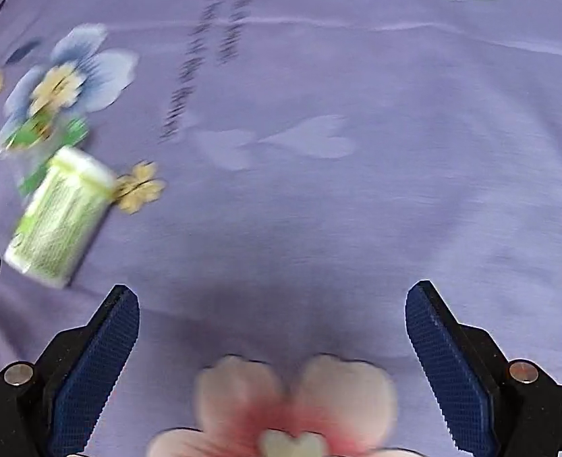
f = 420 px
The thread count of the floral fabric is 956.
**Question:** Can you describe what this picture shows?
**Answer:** A gripper with two dark fingers is held over a purple fabric printed with flowers and hearts, with a small green and white container lying on the left.

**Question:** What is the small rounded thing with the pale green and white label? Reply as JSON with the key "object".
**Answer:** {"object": "small cylindrical container"}

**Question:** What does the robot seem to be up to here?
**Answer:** It may be getting ready to pick up the small container, though nothing is in its grip yet.

**Question:** Check: the canister at pixel <61, 217> nearer than 0.1 metres to camera? Reply YES or NO.
**Answer:** NO

**Question:** Please tell me the depth of point <140, 358> as seen from the camera. Report lengths in metres. No need to be exact. Tell me briefly.
**Answer:** 0.24 metres.

**Question:** Between point <529, 366> and point <375, 397>, which is nearer the lens? Tell me briefly.
**Answer:** Closer: point <529, 366>

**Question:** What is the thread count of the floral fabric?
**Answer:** 956

**Question:** Which is closest to the camera between the cloth at pixel <380, 125> and point <191, 417>? Tell me briefly.
**Answer:** It's point <191, 417>.

